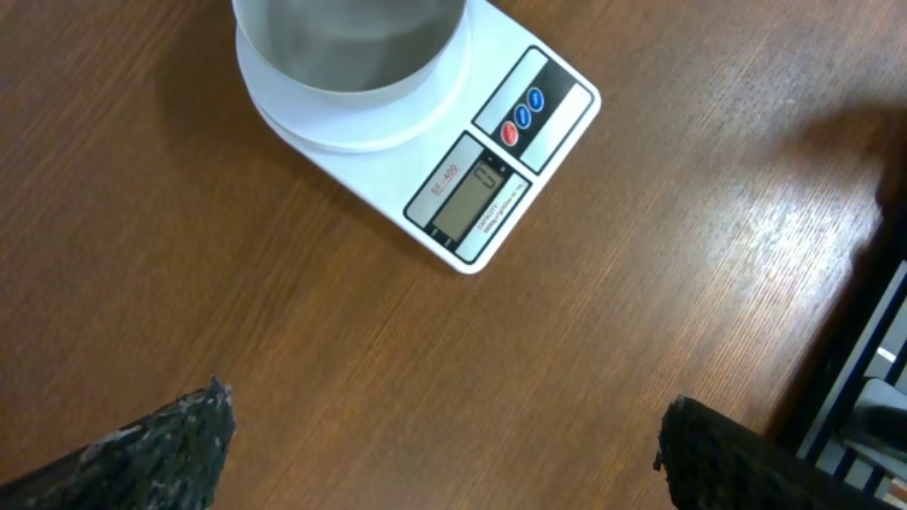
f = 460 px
- How much left-right adjustment before the fingers are lined up with the scale @ [448, 156], in cm? Reply in plain English.
- 0.3 centimeters to the left.
- How much reach is still needed along the approach axis to get level with the scale @ [448, 156], in cm? Reply in plain English.
- 21.8 centimeters or so.
